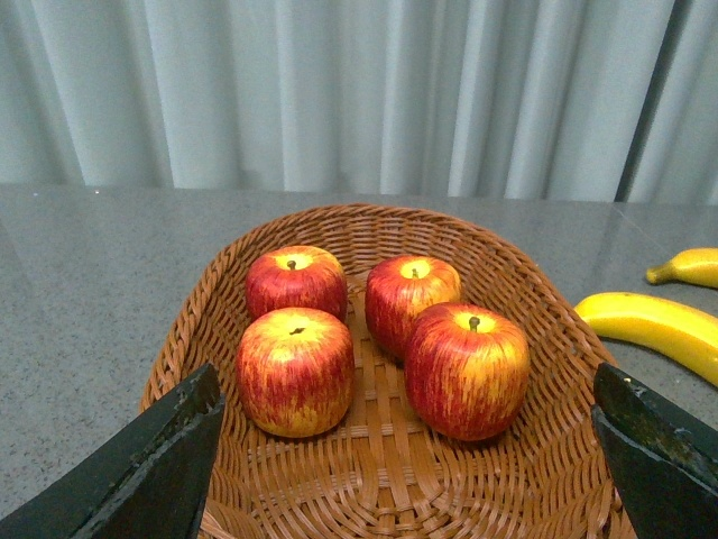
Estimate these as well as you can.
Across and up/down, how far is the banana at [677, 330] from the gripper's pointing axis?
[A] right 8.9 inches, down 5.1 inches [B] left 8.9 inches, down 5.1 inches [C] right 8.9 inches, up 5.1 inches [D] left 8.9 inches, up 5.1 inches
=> [A] right 8.9 inches, down 5.1 inches
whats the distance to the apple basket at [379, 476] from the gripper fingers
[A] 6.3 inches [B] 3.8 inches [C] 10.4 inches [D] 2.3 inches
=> [A] 6.3 inches
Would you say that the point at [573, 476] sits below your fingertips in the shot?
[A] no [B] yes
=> [B] yes
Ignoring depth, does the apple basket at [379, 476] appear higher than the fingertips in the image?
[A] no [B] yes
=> [A] no
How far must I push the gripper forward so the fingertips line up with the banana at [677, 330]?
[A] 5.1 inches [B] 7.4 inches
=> [B] 7.4 inches
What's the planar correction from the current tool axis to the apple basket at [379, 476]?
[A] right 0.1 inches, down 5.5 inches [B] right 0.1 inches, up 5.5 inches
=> [A] right 0.1 inches, down 5.5 inches
